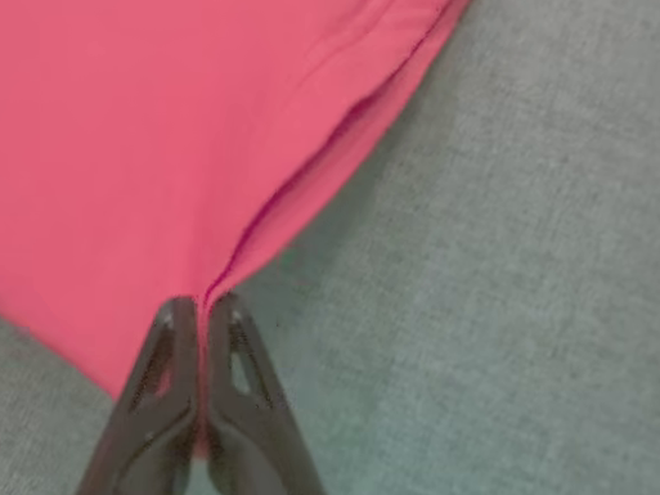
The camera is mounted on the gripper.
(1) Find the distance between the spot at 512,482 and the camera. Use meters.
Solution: 0.160 meters
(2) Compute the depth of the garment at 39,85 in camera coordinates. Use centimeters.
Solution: 16.8 centimeters
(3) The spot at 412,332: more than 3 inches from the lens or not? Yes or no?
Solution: yes
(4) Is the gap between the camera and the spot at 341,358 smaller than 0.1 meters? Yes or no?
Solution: no
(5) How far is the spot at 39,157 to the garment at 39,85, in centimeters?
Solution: 2.5 centimeters
